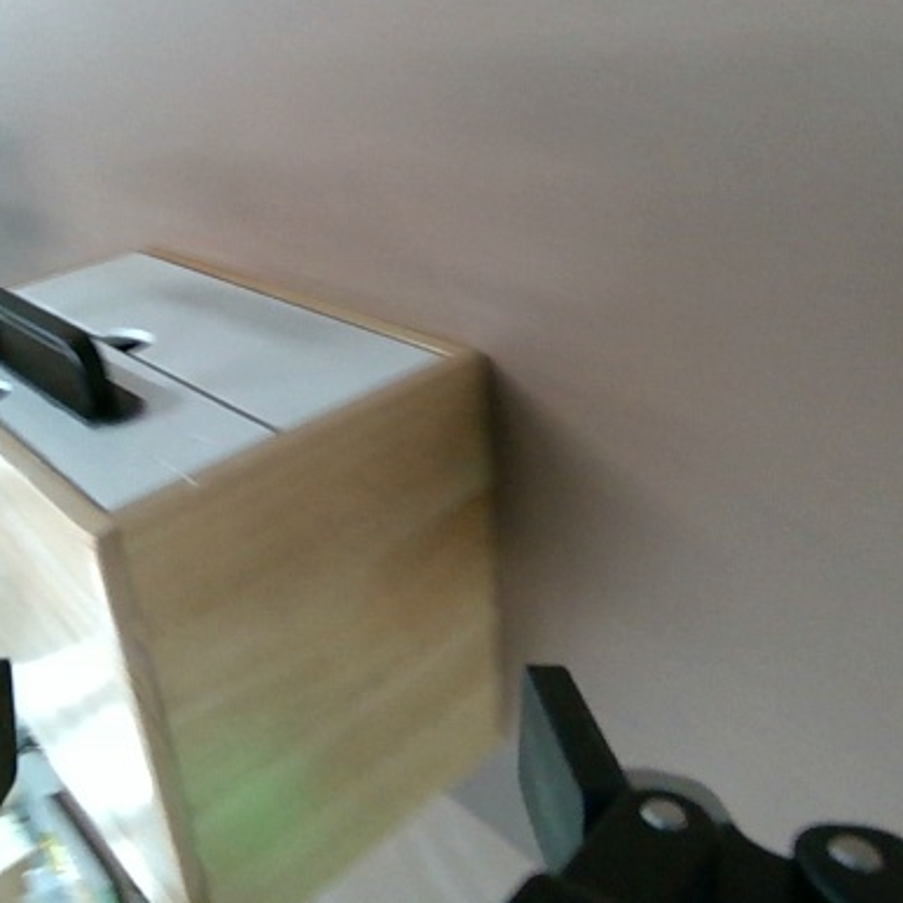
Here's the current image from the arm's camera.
How far are the pincers' tips from the handle?
roughly 0.292 m

